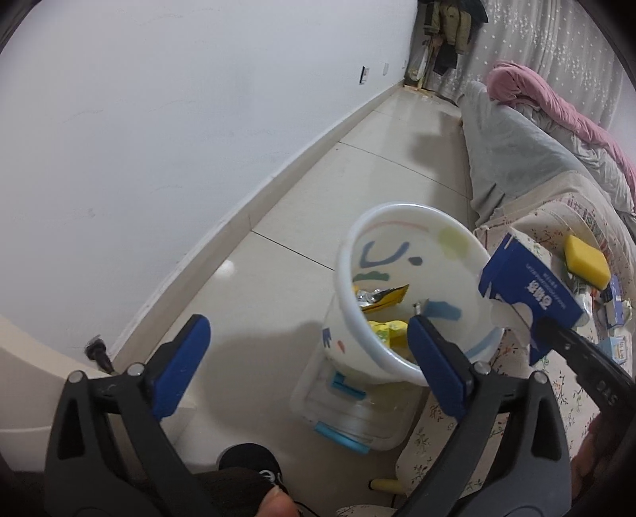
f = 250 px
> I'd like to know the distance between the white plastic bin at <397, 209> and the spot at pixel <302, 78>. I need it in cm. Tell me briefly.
About 48.0 centimetres.
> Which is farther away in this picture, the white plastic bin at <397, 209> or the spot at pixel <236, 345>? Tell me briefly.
It's the spot at pixel <236, 345>.
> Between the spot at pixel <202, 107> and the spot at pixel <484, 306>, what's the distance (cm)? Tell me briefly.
Close to 46.3 centimetres.
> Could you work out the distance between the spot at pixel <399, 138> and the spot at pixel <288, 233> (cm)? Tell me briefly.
Approximately 83.7 centimetres.
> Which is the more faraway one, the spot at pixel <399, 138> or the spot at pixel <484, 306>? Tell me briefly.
The spot at pixel <399, 138>.
